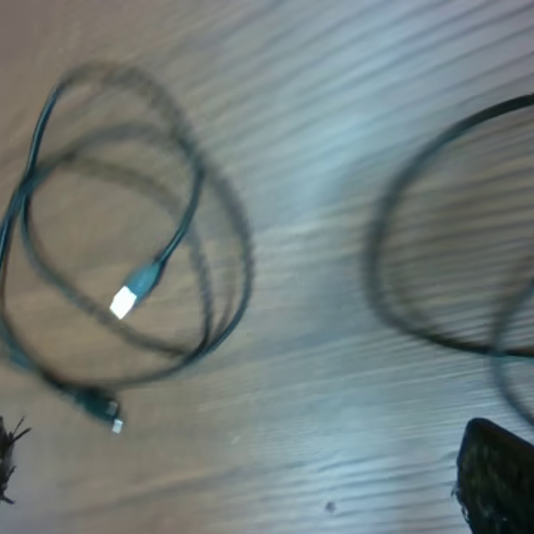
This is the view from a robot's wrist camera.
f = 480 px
distance from camera to the small plug @ 143,281 ... 0.333 metres.
the small plug @ 143,281 side relative to gripper (left/right) ... Left.
